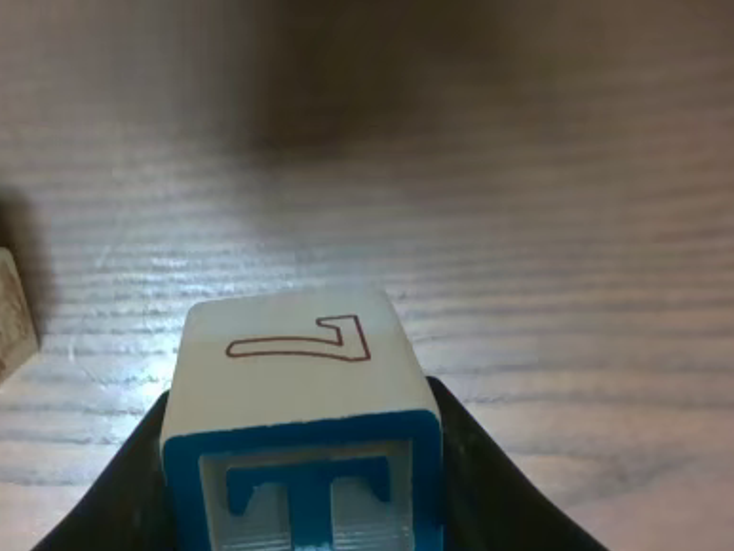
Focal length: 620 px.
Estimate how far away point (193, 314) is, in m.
0.095
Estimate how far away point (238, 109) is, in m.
0.150
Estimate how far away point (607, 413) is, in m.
0.162
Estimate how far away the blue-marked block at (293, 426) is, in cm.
7.2
